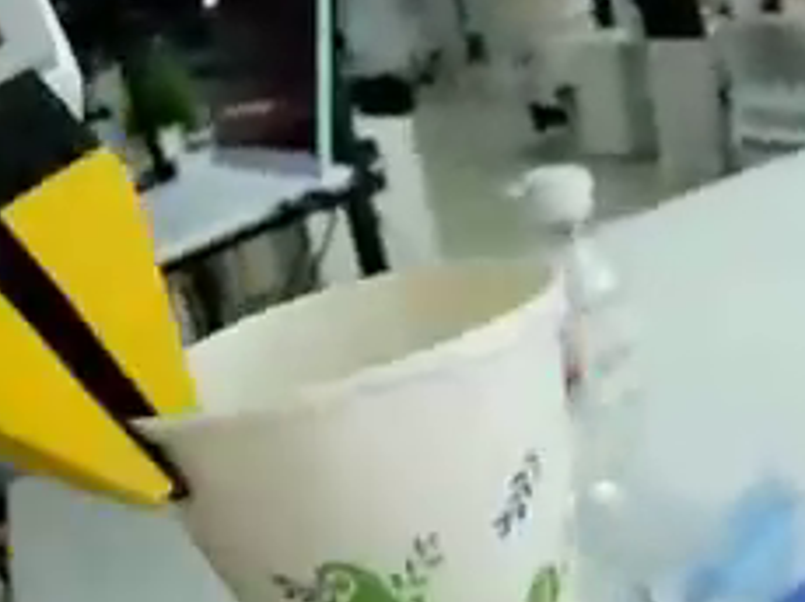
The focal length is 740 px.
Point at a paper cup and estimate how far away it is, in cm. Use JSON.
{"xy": [404, 523], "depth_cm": 9.2}
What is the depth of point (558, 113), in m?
4.346
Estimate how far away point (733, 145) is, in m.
3.029
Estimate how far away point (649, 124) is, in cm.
370.5
